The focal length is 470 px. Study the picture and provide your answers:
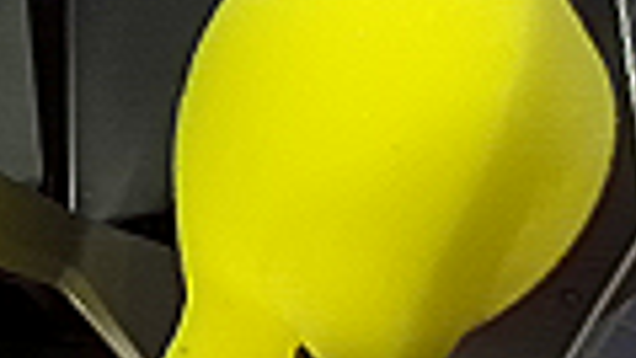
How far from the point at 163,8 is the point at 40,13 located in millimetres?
113

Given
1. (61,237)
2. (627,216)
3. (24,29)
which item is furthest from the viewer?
(24,29)

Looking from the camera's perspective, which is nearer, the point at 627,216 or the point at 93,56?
the point at 627,216

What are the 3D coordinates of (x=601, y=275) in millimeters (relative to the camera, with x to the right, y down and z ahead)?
(167, 57, 301)

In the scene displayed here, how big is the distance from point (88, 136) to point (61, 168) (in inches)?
1.46

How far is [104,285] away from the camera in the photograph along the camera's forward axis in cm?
20.7

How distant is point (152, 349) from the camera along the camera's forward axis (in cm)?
22.5

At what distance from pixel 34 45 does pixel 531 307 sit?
43.1cm

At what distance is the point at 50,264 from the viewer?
0.607 feet

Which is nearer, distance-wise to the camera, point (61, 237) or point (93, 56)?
point (61, 237)

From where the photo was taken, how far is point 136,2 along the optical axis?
1.283 feet

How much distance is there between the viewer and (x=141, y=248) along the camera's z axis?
0.23m

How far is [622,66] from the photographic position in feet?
0.95

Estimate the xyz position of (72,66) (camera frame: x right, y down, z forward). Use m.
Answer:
(-0.226, -0.103, 0.402)

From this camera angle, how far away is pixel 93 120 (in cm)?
39.9

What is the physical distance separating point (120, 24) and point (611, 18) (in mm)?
366

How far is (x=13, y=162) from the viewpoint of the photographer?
385 millimetres

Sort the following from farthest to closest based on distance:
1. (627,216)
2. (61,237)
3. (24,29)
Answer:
(24,29)
(627,216)
(61,237)

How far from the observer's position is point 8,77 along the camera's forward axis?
1.247ft

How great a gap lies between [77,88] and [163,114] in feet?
0.30

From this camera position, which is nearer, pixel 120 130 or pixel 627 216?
pixel 627 216

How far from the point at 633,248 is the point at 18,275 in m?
0.32

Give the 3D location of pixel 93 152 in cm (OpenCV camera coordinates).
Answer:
(-20.2, -2.4, 40.0)
